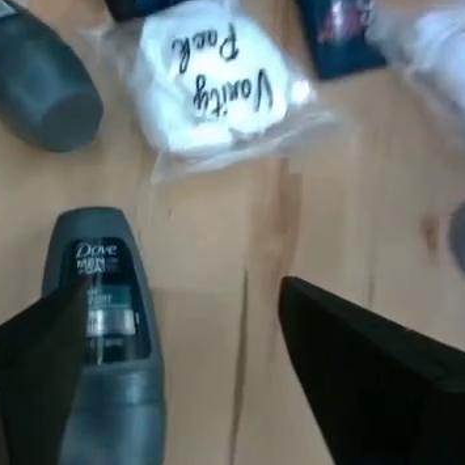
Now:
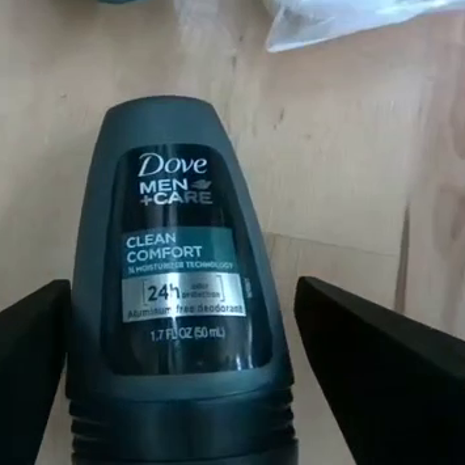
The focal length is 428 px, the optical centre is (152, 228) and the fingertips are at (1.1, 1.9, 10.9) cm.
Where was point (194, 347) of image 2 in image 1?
[109, 350]
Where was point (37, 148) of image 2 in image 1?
[8, 241]
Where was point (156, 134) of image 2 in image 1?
[88, 231]
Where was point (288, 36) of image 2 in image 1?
[168, 171]
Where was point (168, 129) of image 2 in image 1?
[95, 228]
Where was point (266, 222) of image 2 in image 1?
[154, 282]
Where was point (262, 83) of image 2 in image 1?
[156, 197]
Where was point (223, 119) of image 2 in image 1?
[129, 221]
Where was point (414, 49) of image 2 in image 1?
[246, 173]
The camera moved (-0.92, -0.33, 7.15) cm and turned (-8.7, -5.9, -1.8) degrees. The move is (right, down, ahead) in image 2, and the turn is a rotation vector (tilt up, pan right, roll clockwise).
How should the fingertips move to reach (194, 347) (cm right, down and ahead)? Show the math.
Match in image 1: (109, 350)
Lens distortion: small
Without the rotation = (109, 350) rotated by (8.7, 5.9, 1.8) degrees = (151, 281)
Disparity in y = 281 - 347 = -66 px
Pixels from centre = 281 - 228 = 53 px
Depth = (focal length * move down - pixels from centre * move ahead) / disparity = (428 * (-0.33) - 53 * 7.15) / (-66) = (-141.24 - 378.95) / (-66) = -520.19 / (-66) = 7.9 cm
Right of the camera = (x - centre x) * depth / focal length = (194 - 152) * 7.9 / 428 = 0.8 cm
Down from the camera = (y - centre y) * depth / focal length = (347 - 228) * 7.9 / 428 = 2.2 cm
From the fingertips = (right, down, depth) - fingertips = (0.8, 2.2, 7.9) - (1.1, 1.9, 10.9) = (-0.3, 0.3, -3.0) cm
Would the fingertips close on that exact spot? maybe
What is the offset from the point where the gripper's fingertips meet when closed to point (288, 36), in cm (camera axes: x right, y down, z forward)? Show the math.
Match in image 1: (168, 171)
Lens distortion: small
Without the rotation = (168, 171) rotated by (8.7, 5.9, 1.8) degrees = (217, 103)
Disparity in x = 217 - 288 = -71 px
Pixels from centre = 217 - 152 = 65 px
Depth = (focal length * move right - pixels from centre * move ahead) / disparity = (428 * (-0.92) - 65 * 7.15) / (-71) = (-393.76 - 464.75) / (-71) = -858.51 / (-71) = 12.1 cm
Right of the camera = (x - centre x) * depth / focal length = (288 - 152) * 12.1 / 428 = 3.8 cm
Down from the camera = (y - centre y) * depth / focal length = (36 - 228) * 12.1 / 428 = -5.4 cm
From the fingertips = (right, down, depth) - fingertips = (3.8, -5.4, 12.1) - (1.1, 1.9, 10.9) = (2.7, -7.3, 1.2) cm
Would the fingertips close on that exact spot? no
